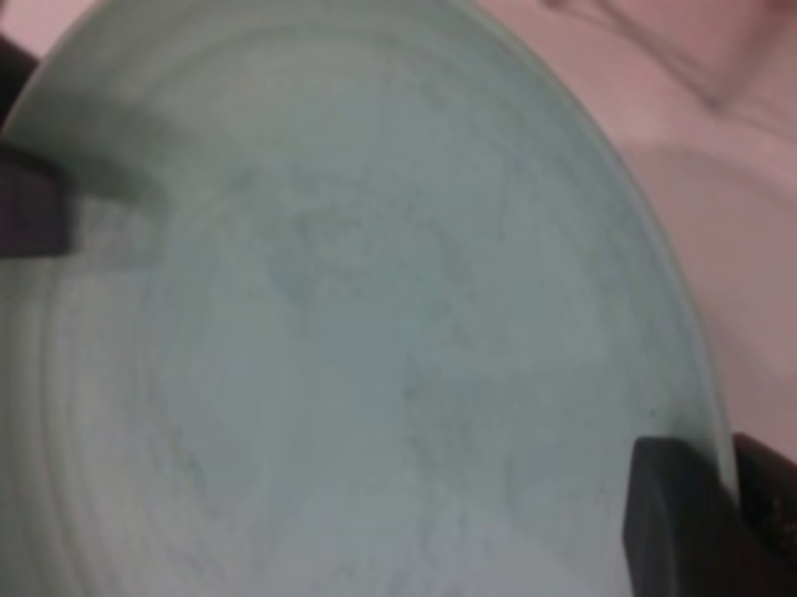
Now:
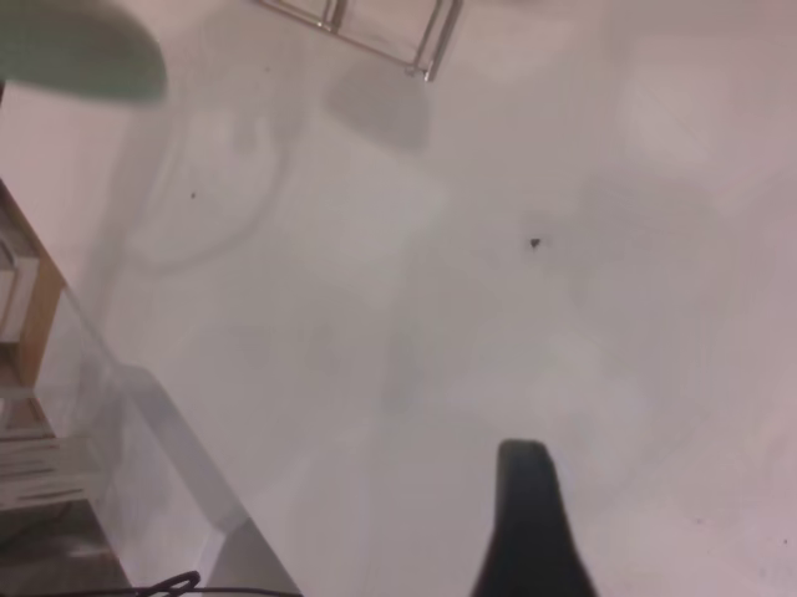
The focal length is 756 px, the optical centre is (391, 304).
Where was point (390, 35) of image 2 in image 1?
[672, 42]
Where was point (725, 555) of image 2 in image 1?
out of view
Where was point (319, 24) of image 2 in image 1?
[550, 0]
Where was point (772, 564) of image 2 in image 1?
out of view
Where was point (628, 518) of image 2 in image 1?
out of view
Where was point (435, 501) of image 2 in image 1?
out of view
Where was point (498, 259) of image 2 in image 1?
out of view
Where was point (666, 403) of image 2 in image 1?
out of view
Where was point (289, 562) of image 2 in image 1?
out of view
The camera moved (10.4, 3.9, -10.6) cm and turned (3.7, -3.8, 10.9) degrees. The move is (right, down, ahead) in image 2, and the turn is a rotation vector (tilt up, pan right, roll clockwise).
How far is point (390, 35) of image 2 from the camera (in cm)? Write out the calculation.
Match in image 1: (672, 42)
Lens distortion: small
With the camera's turn undone = (672, 42) rotated by (-3.7, 3.8, -10.9) degrees = (672, 37)
Shift in x = 672 − 390 = 282 px
Pixels from centre = 672 − 391 = 281 px
Depth = (focal length × move right − pixels from centre × move ahead) / shift = (756 × 10.4 − 281 × (-10.6)) / 282 = (7862.4 − (-2978.6)) / 282 = 10841 / 282 = 38.4 cm
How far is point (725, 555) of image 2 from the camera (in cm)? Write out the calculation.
Match in image 1: out of view, so can't triangulate
Depth ≈ 26.1 cm
